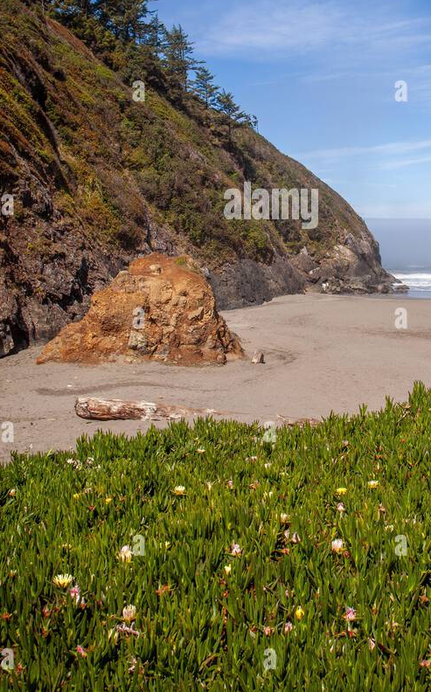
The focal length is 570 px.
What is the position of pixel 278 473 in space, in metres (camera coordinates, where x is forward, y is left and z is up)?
(5.45, -0.59, -1.14)

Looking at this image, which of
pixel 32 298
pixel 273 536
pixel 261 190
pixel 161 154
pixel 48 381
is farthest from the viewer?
pixel 261 190

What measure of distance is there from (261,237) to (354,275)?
1578 centimetres

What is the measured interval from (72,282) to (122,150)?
43.0ft

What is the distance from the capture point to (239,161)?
159ft

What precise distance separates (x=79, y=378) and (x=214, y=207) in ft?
70.9

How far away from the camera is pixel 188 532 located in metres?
4.17

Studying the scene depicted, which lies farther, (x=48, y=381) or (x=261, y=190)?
(x=261, y=190)

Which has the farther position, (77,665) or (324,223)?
(324,223)

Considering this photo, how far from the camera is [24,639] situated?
3.02m

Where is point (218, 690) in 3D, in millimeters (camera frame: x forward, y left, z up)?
(2677, -27, -1417)

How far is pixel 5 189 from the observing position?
1617cm

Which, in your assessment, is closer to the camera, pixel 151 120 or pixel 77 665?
pixel 77 665

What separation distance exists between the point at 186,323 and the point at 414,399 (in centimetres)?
874

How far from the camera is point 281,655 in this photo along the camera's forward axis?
9.27 ft

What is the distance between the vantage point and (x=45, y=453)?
23.4 ft

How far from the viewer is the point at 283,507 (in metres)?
4.59

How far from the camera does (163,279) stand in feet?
52.2

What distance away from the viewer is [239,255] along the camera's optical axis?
106ft

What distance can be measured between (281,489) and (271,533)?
0.93 metres

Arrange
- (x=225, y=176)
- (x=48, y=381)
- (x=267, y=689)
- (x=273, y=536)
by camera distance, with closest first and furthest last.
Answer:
1. (x=267, y=689)
2. (x=273, y=536)
3. (x=48, y=381)
4. (x=225, y=176)

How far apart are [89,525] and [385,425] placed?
3622 millimetres

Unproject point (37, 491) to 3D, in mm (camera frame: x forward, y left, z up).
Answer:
(5199, 1472, -1171)
